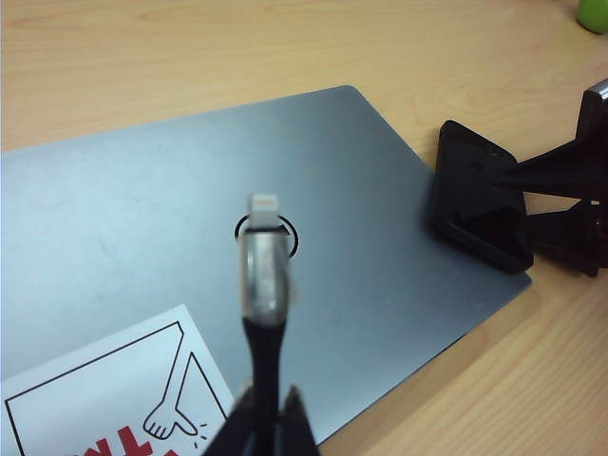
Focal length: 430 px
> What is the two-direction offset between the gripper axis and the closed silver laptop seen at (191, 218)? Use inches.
Move 2.6 in to the left and 1.6 in down.
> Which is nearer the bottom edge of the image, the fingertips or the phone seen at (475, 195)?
The fingertips are nearer the bottom of the image than the phone seen at (475, 195).
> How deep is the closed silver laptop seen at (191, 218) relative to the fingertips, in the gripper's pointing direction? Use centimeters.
I'd say 16.5 cm.
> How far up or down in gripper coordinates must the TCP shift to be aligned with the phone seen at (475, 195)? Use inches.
The up/down offset of the phone seen at (475, 195) from the tool axis, in gripper coordinates, is 2.3 in down.
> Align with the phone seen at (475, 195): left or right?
Right!
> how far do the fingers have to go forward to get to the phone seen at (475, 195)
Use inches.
9.5 in ahead.
